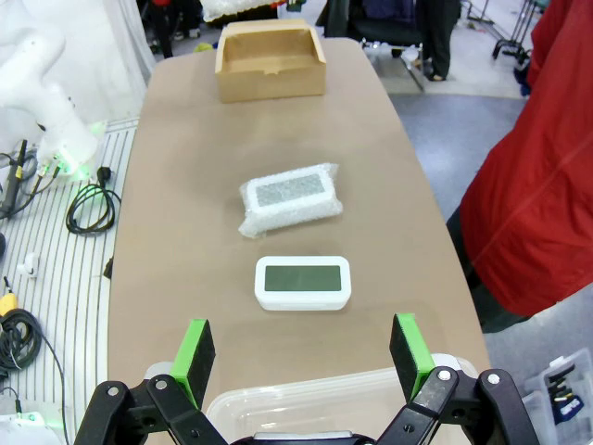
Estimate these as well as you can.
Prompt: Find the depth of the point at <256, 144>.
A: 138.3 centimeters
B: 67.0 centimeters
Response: B

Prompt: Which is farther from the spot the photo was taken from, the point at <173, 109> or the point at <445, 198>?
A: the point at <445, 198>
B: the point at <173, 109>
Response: A

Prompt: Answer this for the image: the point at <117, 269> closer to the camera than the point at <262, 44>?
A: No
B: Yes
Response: B

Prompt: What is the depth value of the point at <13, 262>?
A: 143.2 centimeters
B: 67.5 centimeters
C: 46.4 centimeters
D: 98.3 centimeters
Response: B

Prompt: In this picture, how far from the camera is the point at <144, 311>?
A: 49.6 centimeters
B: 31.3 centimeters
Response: A

